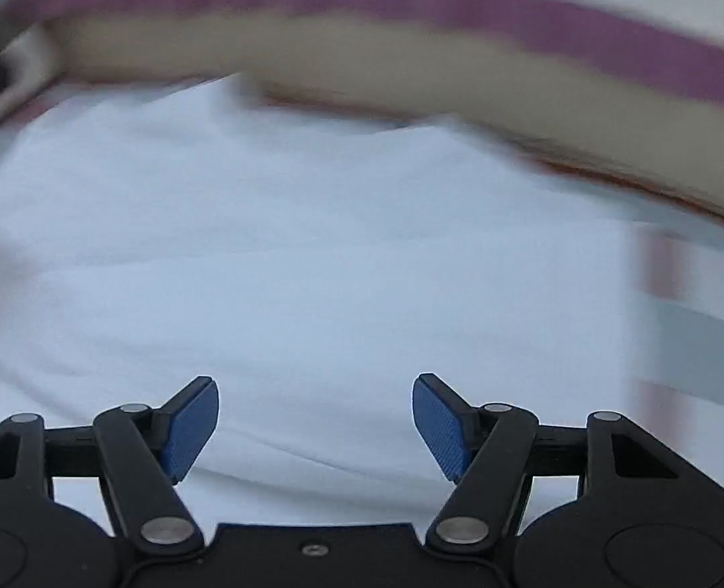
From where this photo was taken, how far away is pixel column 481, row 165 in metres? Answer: 0.301
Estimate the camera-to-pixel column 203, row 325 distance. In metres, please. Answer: 0.227
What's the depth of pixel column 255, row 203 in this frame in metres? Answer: 0.285
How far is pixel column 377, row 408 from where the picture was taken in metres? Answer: 0.199
